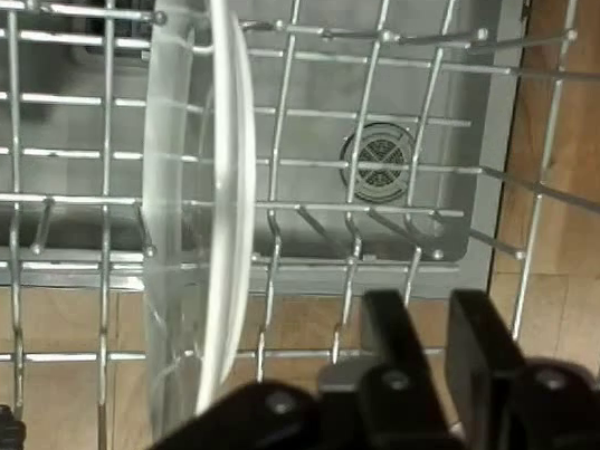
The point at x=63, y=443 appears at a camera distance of 105 centimeters.
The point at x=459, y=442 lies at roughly 10 centimeters from the camera.
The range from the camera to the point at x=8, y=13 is 35 centimeters.
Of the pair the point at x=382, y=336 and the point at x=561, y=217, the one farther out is the point at x=561, y=217.
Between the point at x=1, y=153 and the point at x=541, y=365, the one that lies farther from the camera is the point at x=1, y=153.
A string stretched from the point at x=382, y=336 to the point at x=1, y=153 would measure 29 centimeters.
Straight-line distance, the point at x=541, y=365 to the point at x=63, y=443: 102 centimeters.
